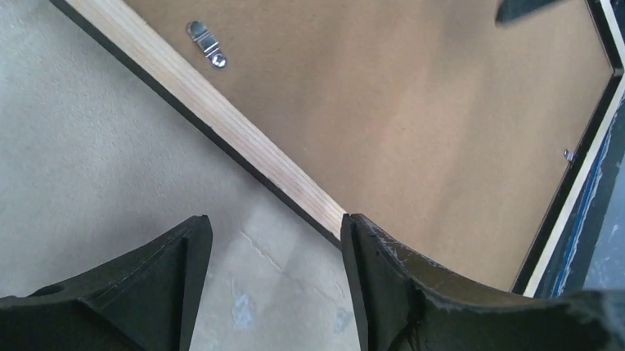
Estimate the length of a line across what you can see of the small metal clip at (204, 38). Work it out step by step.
True size ≈ 2.2 cm
Edges: (191, 22), (224, 64)
Size in the image = √((224 − 191)² + (64 − 22)²) = 53 px
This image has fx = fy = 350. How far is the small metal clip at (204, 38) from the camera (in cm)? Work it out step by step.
Depth = focal length × true size ÷ size in the image = 350 × 2.2 ÷ 53 = 14.5 cm
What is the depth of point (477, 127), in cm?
26.1
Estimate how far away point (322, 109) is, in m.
0.190
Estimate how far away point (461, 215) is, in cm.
25.6
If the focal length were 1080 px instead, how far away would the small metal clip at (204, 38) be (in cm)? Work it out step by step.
Depth = focal length × true size ÷ size in the image = 1080 × 2.2 ÷ 53 = 44.8 cm
